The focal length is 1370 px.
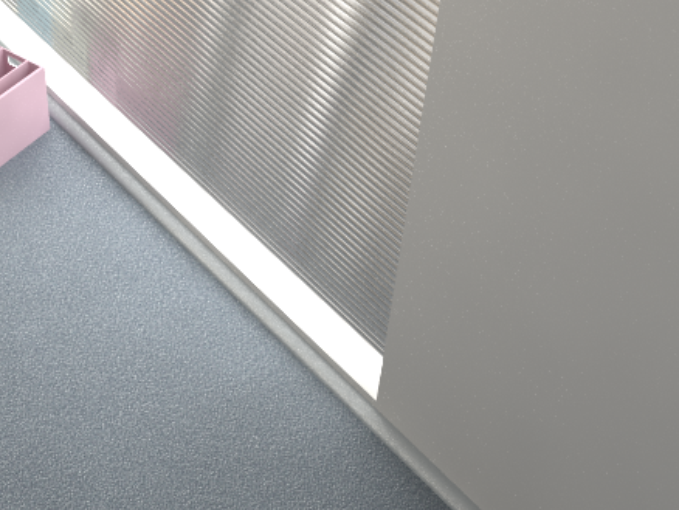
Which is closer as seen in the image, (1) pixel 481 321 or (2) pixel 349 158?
(1) pixel 481 321

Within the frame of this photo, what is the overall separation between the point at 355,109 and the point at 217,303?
70cm

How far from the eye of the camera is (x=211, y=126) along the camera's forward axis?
3155mm

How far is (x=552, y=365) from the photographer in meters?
2.39

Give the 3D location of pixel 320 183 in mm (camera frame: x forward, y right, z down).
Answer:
(2887, -41, -147)

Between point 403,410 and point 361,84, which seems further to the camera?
point 403,410

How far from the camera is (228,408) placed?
294cm

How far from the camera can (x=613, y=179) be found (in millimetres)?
2092

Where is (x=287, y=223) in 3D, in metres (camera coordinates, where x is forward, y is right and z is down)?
(3.06, -0.12, -0.07)

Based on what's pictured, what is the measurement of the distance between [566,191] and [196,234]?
130 cm

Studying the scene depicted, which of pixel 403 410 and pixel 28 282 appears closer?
pixel 403 410

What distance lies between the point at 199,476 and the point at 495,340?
72 centimetres

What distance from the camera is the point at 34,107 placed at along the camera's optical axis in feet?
11.4

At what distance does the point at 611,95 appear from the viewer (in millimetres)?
2028

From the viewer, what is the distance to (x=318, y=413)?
2.95 metres

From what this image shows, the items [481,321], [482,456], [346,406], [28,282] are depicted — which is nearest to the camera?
[481,321]

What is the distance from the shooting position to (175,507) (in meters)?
2.74

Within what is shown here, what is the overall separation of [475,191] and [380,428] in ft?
2.41

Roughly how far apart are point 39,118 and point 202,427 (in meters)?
1.05

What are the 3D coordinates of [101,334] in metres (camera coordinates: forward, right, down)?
(3.07, -0.53, 0.18)

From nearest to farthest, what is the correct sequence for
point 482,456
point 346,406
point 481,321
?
1. point 481,321
2. point 482,456
3. point 346,406

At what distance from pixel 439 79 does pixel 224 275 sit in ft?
3.40

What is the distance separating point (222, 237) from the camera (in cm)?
325
